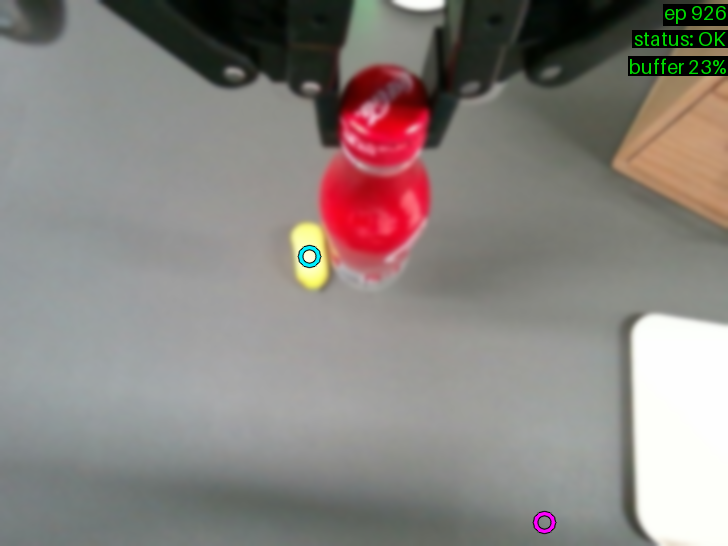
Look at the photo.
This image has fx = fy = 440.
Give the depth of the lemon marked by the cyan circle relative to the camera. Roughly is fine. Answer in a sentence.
Its depth is about 54 cm.
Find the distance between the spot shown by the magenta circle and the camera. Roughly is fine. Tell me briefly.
Close to 49 cm.
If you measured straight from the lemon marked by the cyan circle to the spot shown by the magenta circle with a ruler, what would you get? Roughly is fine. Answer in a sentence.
It comes to 41 cm.
